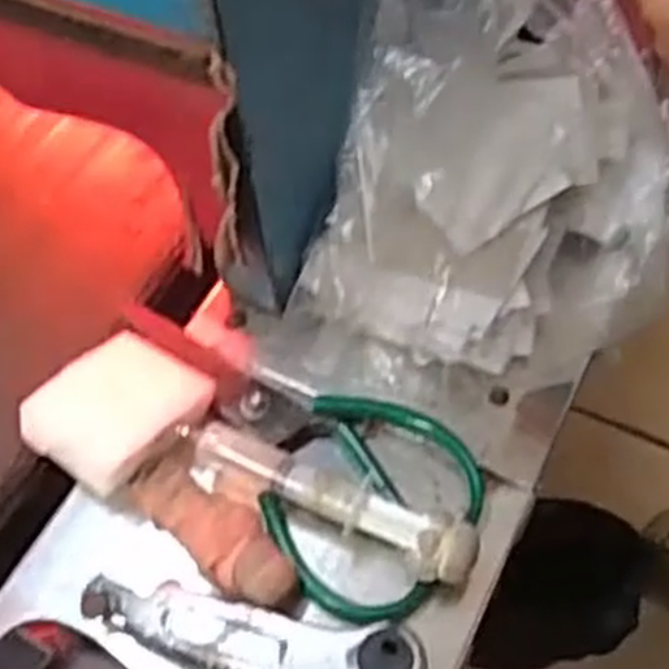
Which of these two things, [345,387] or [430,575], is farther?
[345,387]

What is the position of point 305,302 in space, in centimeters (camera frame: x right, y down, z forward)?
(-1.4, -1.7, 52.7)

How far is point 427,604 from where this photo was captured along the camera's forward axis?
0.472m

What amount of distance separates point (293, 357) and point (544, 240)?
0.145m

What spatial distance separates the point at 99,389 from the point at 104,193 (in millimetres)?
168

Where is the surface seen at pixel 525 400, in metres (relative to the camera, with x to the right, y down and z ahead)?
(0.098, 0.033, 0.526)

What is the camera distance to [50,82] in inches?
18.11

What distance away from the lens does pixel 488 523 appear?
0.494 meters

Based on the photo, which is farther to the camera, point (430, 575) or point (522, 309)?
point (522, 309)

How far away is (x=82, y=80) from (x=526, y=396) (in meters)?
0.261

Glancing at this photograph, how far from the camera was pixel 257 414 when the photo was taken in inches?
20.30

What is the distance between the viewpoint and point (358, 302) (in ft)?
1.662

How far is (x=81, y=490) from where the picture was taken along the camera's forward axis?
505 millimetres

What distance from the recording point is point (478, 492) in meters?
0.493

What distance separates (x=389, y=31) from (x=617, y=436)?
1213 millimetres

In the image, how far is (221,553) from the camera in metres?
0.468

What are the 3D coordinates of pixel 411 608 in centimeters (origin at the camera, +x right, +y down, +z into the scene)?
(3.6, 12.1, 46.8)

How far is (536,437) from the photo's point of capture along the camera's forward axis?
517 millimetres

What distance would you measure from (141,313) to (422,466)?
16.7cm

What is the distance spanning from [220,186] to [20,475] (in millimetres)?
187

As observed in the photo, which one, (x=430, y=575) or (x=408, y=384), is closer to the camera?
(x=430, y=575)
